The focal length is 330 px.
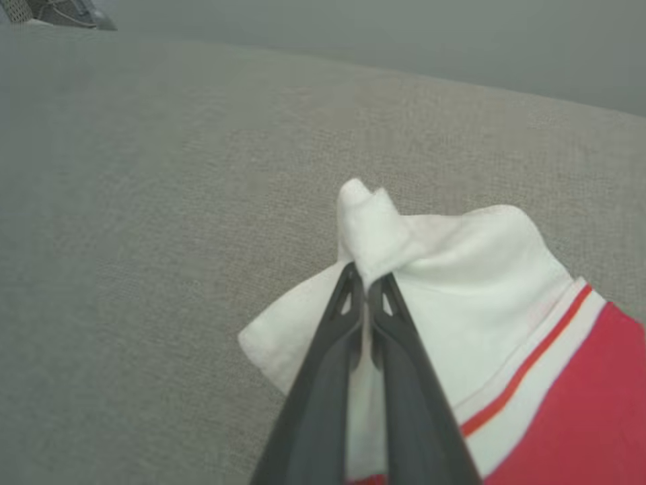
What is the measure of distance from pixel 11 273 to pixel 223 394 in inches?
6.81

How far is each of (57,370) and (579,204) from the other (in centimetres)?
35.2

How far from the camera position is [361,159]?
25.2cm

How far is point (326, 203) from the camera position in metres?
0.233

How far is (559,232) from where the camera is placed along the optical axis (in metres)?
0.208

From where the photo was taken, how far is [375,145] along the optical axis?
259 millimetres

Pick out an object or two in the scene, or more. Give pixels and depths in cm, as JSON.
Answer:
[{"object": "red jersey", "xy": [583, 417], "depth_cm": 15.1}]

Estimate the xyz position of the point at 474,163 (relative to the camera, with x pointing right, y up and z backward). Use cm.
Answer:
(11.6, 6.1, -24.4)

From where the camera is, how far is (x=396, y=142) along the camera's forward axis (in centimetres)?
25.9

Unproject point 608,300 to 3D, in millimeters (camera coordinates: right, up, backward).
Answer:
(174, -35, -184)

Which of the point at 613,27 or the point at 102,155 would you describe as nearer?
the point at 102,155

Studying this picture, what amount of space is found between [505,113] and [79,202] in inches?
13.71

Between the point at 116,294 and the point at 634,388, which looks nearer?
the point at 634,388

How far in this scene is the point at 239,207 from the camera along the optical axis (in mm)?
237

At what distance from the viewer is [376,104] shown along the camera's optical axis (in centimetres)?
28.9

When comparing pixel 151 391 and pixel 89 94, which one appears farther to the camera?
pixel 89 94

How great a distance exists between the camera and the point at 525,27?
0.416 metres

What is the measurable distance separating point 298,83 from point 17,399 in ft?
1.000
